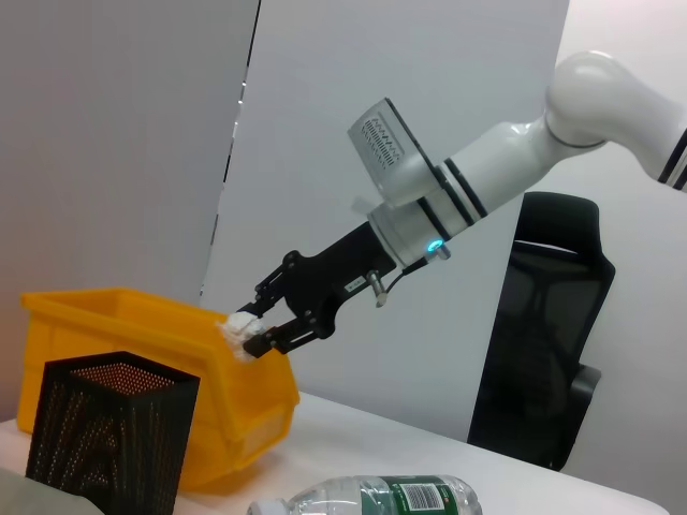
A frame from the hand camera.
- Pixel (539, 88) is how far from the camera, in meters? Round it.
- approx. 0.83 meters
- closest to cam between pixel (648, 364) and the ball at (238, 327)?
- the ball at (238, 327)
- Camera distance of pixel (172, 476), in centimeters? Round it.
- approx. 45 centimeters
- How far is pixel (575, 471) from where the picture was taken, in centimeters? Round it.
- approx. 239 centimeters
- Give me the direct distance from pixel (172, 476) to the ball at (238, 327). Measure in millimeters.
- approx. 154 millimeters
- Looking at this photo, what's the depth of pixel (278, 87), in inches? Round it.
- approx. 35 inches
